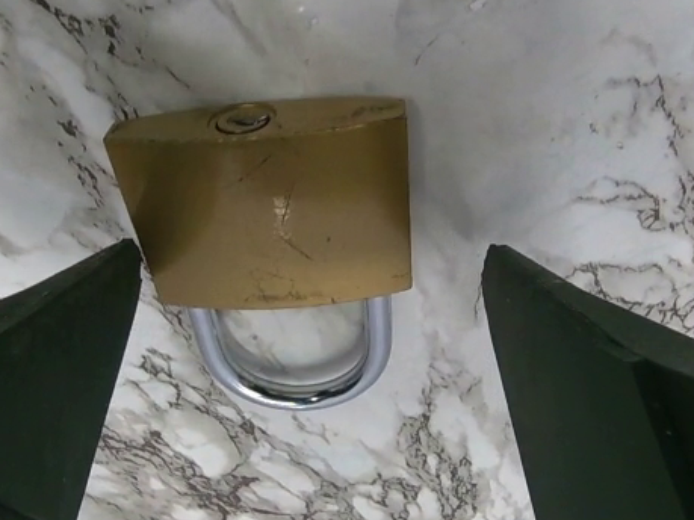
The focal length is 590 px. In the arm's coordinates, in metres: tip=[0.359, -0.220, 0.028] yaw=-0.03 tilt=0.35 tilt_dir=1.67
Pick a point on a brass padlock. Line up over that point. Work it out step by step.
Brass padlock: at (263, 203)
Where the gripper would land: (311, 261)
Offset right in the image ~ -0.010 m
Offset up in the image ~ 0.020 m
Image right, in the arm's axes = (cos(yaw), sin(yaw)) = (cos(-0.03), sin(-0.03)) = (1.000, -0.030)
Image up, in the arm's axes = (-sin(yaw), cos(yaw)) = (0.030, 1.000)
Move = offset right * image right + offset up * image up = -0.010 * (1.000, -0.030) + 0.020 * (0.030, 1.000) = (-0.009, 0.020) m
Target = tip + move = (0.359, -0.220) + (-0.009, 0.020) = (0.350, -0.200) m
Length of the move = sqrt((-0.009)**2 + 0.020**2) = 0.022 m
Lined up before moving (within 0.02 m)? 0.022 >= 0.02, so no
